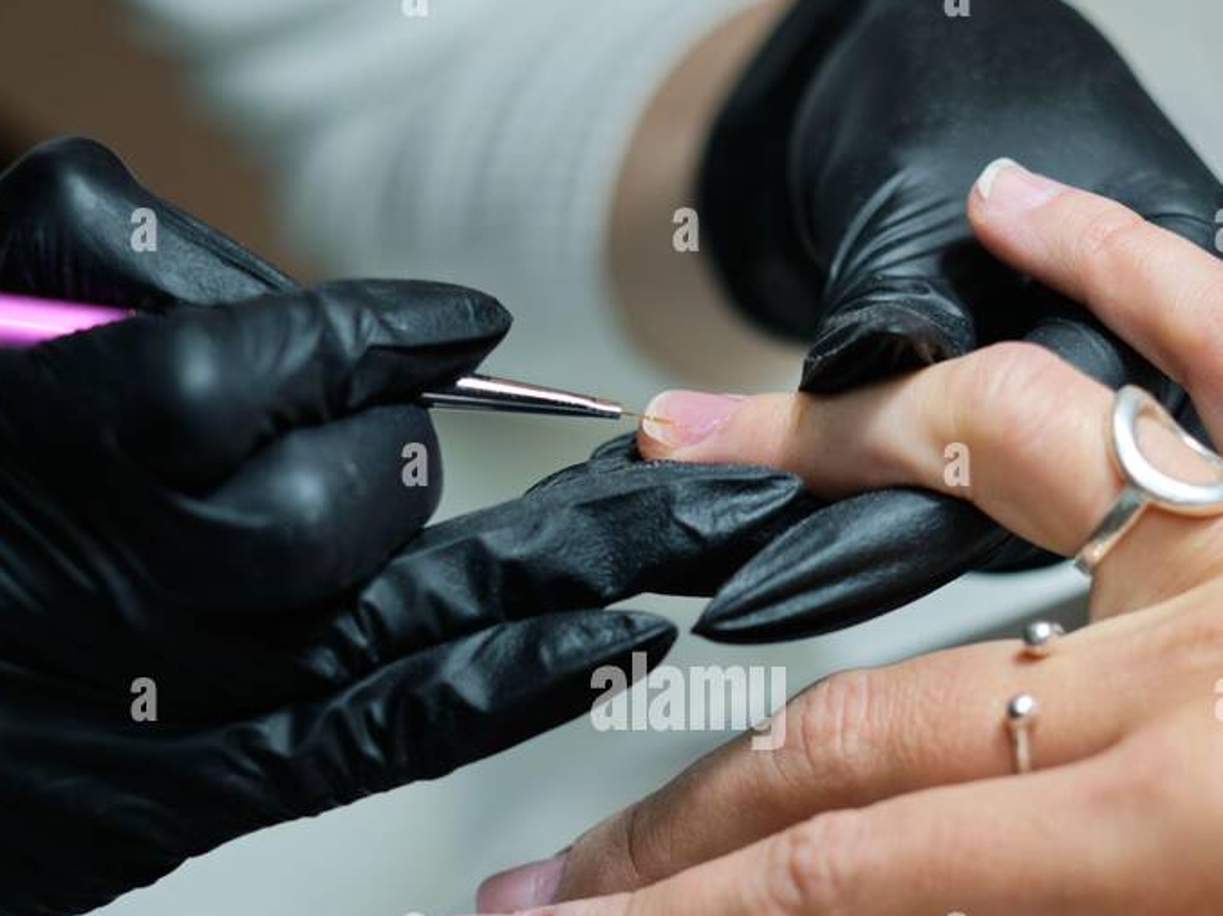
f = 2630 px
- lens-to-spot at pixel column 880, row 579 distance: 28.5 cm
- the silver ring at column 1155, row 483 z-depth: 27.8 cm
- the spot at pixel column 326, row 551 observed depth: 26.8 cm
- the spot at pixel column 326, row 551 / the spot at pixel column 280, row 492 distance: 0.8 cm
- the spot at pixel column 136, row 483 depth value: 26.1 cm
